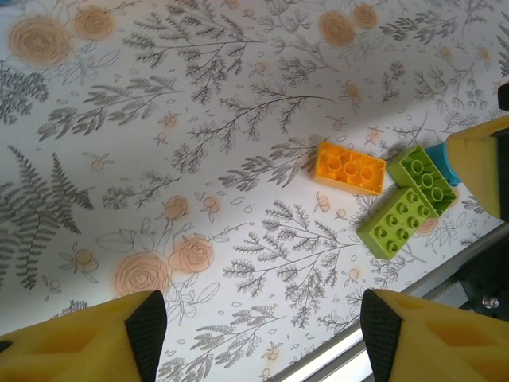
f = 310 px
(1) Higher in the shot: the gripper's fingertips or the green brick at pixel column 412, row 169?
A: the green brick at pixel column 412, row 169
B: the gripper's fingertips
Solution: A: the green brick at pixel column 412, row 169
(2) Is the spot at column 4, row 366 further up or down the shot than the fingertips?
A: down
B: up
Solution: A: down
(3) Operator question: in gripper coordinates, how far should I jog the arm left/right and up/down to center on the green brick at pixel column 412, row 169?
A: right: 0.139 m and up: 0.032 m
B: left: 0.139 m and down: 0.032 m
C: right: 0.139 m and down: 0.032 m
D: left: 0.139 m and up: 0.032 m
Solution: C: right: 0.139 m and down: 0.032 m
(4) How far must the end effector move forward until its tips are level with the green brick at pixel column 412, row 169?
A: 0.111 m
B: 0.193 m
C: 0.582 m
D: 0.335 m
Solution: B: 0.193 m
